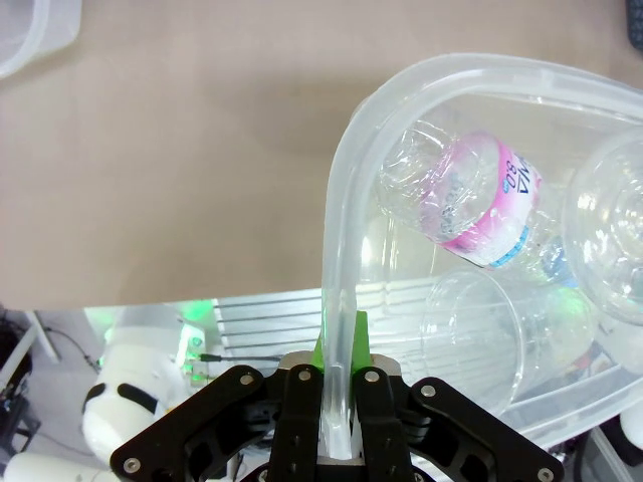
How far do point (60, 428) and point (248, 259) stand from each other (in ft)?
8.23

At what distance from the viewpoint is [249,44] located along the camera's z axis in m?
0.28

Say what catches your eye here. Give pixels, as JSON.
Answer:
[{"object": "pink-labelled bottle", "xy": [473, 206]}]

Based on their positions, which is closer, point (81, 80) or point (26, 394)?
point (81, 80)

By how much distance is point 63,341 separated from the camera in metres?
1.45

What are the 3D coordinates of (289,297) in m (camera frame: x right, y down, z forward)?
(-0.050, 0.082, 0.577)

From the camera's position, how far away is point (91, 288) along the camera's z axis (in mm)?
370

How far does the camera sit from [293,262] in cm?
38.2

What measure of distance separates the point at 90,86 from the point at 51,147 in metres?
0.08

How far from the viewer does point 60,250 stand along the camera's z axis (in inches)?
13.49

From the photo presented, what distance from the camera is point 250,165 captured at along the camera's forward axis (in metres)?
0.33

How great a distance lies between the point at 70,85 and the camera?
26.6 centimetres

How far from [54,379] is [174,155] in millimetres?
2030

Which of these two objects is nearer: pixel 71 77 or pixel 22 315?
pixel 71 77

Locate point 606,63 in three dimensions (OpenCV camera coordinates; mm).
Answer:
(345, -221, 301)

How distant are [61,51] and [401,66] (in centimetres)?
32.5

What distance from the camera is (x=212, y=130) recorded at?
0.31 meters

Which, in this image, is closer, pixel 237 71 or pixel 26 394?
pixel 237 71
